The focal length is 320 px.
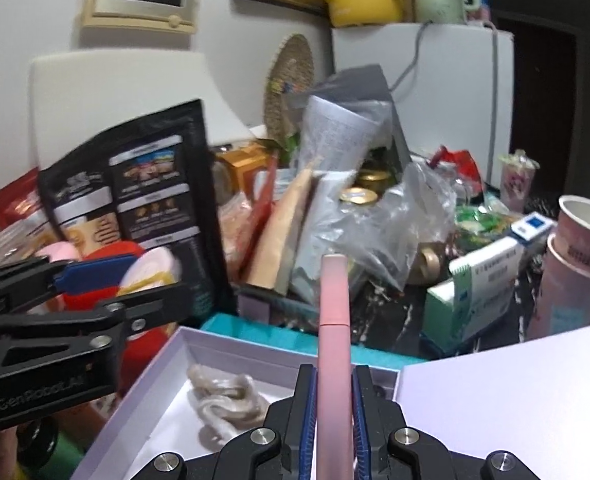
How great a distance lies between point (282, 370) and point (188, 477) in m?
0.224

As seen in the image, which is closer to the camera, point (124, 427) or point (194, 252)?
point (124, 427)

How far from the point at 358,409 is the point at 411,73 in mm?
894

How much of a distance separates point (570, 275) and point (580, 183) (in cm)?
327.4

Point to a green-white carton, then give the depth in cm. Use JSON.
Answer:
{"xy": [479, 274], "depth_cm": 26.8}

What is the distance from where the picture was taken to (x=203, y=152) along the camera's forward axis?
32.2 centimetres

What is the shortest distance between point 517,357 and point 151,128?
1.294ft

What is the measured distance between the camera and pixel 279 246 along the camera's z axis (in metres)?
0.349

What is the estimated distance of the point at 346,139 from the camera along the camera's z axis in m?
0.431

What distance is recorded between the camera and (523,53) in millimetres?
2281

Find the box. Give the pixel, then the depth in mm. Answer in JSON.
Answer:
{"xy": [170, 366], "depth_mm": 286}

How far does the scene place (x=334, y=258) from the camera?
0.153 meters

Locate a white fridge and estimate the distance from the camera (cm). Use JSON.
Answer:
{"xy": [443, 78], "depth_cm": 71.4}

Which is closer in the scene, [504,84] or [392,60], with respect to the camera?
[504,84]

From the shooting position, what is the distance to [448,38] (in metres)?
0.654

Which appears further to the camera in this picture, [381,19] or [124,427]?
[381,19]

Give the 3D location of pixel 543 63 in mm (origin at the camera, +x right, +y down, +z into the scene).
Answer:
(2445, -2013, 2170)

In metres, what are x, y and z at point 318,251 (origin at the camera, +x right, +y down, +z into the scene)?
(0.026, 0.012, 0.352)

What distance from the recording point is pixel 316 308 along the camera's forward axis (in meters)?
0.342

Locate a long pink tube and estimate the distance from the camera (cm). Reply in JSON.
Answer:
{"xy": [334, 403], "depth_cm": 9.9}

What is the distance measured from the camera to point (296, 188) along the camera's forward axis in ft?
1.230
